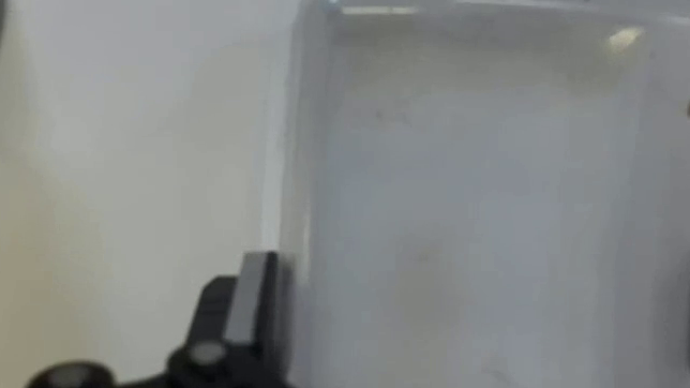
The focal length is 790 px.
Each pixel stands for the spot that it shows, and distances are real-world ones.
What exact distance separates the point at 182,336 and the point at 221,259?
2.5 centimetres

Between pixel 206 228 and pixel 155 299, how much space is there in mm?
25

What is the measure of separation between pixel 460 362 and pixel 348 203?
0.169ft

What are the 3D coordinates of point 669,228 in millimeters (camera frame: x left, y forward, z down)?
(-85, 207, 9)

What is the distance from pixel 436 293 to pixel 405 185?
0.097 feet

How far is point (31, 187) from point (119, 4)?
5.8 centimetres

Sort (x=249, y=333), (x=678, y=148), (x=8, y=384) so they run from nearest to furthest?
(x=249, y=333)
(x=678, y=148)
(x=8, y=384)

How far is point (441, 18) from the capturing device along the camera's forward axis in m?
0.205

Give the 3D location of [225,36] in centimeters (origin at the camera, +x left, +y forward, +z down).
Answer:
(3.3, 21.6, -4.3)

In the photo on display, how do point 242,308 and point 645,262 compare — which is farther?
point 645,262

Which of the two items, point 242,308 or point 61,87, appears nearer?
point 242,308

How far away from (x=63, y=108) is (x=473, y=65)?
0.376 feet

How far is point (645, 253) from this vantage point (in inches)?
8.15

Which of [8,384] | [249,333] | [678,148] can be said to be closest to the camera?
[249,333]

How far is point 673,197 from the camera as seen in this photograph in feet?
0.679

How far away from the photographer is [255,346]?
0.123 m

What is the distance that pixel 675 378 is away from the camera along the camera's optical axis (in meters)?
0.205

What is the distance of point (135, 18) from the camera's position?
0.219 meters

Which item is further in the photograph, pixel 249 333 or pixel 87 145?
pixel 87 145

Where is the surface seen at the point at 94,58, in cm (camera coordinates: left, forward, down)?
(7.1, 22.0, -3.8)

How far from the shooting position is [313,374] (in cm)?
20.6

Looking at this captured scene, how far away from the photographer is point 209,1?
216 mm

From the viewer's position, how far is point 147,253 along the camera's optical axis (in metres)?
0.221
